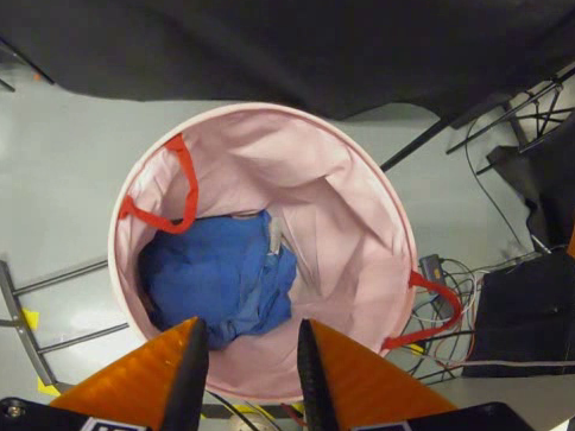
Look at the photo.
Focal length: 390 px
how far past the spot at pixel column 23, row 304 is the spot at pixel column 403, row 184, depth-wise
About 361 mm.
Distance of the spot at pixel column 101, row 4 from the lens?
About 516 mm.
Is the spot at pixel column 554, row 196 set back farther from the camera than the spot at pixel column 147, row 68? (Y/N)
Y.
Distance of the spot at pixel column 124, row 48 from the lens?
About 642 mm.
